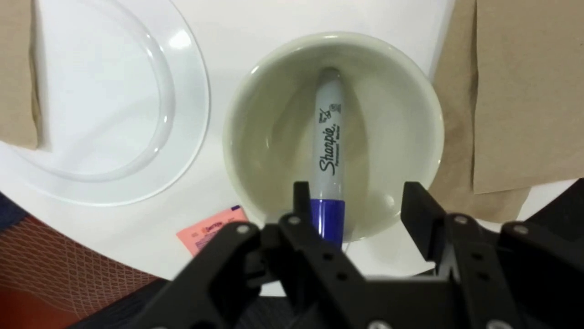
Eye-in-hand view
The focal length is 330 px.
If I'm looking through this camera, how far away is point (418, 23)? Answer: roughly 23.2 centimeters
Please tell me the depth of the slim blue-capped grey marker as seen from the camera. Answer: roughly 22.0 centimeters
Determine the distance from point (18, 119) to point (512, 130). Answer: roughly 36.5 centimeters
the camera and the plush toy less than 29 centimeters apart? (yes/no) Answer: plush toy not visible
